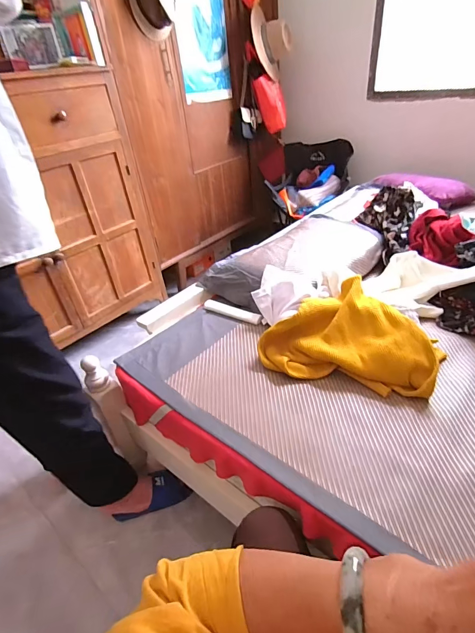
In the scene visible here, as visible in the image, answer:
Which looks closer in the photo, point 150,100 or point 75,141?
point 75,141

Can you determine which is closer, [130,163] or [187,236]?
[130,163]

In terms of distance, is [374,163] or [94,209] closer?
[94,209]

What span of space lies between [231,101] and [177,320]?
4.575ft

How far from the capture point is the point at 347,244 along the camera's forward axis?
122.6 centimetres

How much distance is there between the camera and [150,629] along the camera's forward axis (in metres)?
0.23

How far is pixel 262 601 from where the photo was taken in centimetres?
23.1

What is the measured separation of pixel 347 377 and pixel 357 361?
0.05m

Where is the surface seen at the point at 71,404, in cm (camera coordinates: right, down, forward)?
(-38.4, 20.9, 80.9)

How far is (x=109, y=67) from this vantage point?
138.2cm

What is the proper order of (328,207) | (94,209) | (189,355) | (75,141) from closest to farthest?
(189,355) < (75,141) < (94,209) < (328,207)

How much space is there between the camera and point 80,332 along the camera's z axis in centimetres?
162.2

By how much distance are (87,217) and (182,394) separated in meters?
1.01

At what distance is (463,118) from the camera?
1.63 metres

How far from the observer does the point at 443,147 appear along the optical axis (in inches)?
68.17

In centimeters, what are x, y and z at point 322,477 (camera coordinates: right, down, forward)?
(18.5, 35.2, 73.7)

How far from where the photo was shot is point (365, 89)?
5.989ft

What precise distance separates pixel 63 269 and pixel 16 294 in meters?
0.89

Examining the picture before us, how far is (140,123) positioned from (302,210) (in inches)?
34.98

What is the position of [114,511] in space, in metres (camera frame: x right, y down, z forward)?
(-0.357, 0.568, 0.987)

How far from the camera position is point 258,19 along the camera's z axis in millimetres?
1718

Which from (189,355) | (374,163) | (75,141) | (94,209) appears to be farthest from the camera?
(374,163)

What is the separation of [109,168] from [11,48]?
48.4 cm
